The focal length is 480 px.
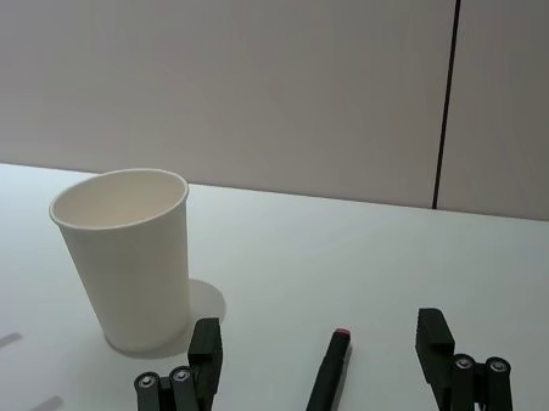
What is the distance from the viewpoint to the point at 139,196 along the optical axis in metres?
0.365

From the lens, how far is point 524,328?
35.4cm

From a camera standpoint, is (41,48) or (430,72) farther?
(41,48)

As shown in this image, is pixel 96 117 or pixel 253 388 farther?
pixel 96 117

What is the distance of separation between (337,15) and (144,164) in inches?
11.76

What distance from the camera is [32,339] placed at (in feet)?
1.249

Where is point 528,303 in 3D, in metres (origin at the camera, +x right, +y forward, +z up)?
(0.206, 0.377, -0.080)

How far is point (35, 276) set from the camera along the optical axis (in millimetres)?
448

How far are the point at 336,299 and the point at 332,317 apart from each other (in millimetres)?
22

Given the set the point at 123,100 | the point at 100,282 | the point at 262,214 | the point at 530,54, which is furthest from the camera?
the point at 123,100

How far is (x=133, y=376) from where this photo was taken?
33.8 cm

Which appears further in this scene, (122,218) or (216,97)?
(216,97)

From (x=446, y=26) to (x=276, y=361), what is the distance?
1.064 ft

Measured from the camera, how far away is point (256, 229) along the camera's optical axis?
19.47 inches

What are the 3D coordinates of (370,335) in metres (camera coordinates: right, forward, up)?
(0.073, 0.360, -0.097)

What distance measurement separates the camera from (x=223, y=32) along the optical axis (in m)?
0.491

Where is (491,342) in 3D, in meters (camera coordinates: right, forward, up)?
(0.159, 0.344, -0.101)

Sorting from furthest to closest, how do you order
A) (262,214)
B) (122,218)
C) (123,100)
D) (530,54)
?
(123,100), (262,214), (530,54), (122,218)

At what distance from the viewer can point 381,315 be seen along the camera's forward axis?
0.377 m

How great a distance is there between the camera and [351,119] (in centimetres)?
49.3

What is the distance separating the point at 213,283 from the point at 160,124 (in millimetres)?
233

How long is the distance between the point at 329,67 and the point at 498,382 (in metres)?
0.391

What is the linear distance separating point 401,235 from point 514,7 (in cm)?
23.1
